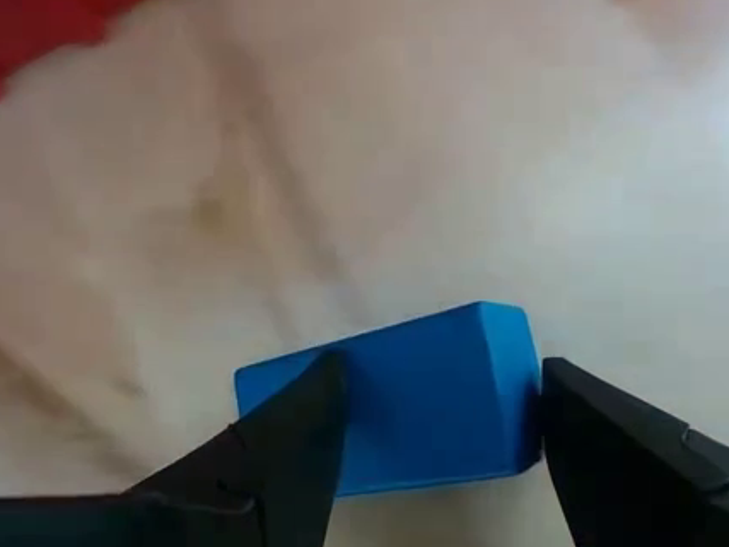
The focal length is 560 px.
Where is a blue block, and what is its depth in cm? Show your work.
Pixel: (444, 378)
Edges: (375, 332), (412, 488)
Size in the image = √((412 - 375)² + (488 - 332)²) = 160 px
Real size ≈ 2.7 cm
Distance from the camera = focal length × real size / size in the image = 560 × 2.7 / 160 = 9.4 cm
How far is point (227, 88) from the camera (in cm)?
12.3
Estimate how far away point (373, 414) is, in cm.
9.8
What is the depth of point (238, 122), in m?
0.122
